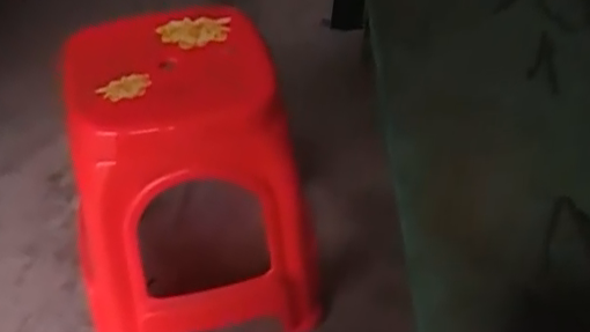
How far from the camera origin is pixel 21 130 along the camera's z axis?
63.38 inches

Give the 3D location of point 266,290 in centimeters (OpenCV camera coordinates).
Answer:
(-4.4, 19.5, 108.7)

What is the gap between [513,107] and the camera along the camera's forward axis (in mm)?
799

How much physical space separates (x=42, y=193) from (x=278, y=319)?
2.097 ft

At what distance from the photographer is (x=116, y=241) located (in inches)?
39.79

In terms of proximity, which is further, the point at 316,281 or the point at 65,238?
the point at 65,238

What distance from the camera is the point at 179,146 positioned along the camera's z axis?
0.913 m

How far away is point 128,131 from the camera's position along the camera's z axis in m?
0.917

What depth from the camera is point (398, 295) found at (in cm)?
113.8

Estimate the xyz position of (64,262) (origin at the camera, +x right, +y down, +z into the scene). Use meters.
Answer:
(-0.452, 0.188, 1.369)

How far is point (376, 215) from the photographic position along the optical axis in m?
1.296

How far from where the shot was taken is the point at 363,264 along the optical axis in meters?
1.229

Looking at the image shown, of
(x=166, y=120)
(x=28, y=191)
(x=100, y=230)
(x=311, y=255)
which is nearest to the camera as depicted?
(x=166, y=120)

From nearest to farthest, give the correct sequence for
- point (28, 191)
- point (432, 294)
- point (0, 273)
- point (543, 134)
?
1. point (432, 294)
2. point (543, 134)
3. point (0, 273)
4. point (28, 191)

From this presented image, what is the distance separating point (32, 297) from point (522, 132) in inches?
37.13

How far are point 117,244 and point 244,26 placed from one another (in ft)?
1.242

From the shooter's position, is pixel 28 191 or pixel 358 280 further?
pixel 28 191

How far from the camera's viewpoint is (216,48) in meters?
1.042

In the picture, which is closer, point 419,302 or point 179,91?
point 419,302

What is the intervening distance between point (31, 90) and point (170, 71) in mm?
771

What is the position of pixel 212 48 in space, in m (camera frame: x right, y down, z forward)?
(-0.122, -0.174, 1.040)

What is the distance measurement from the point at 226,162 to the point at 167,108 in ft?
0.351

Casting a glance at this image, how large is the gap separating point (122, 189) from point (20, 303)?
499 mm
